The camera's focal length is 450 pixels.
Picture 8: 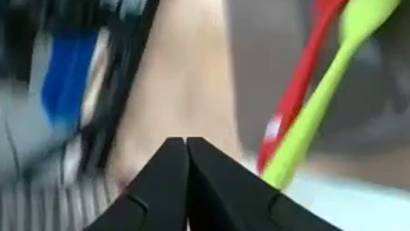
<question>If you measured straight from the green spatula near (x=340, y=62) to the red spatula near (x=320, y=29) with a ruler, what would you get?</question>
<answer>0.039 m</answer>
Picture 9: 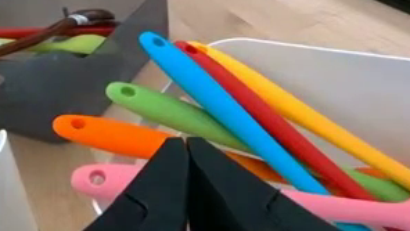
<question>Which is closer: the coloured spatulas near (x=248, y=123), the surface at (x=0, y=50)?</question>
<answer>The coloured spatulas near (x=248, y=123)</answer>
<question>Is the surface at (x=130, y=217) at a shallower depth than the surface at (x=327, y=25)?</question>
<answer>Yes</answer>
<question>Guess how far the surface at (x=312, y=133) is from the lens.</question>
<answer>0.240 m</answer>
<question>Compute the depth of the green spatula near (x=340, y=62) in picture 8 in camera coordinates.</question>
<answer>0.307 m</answer>
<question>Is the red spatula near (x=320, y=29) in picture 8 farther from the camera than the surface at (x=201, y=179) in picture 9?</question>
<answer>Yes</answer>
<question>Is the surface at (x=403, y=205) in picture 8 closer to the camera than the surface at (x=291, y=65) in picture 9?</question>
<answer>No</answer>
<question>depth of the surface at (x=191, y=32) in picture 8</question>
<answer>0.561 m</answer>
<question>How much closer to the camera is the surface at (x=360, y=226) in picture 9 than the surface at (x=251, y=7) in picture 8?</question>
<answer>0.179 m</answer>
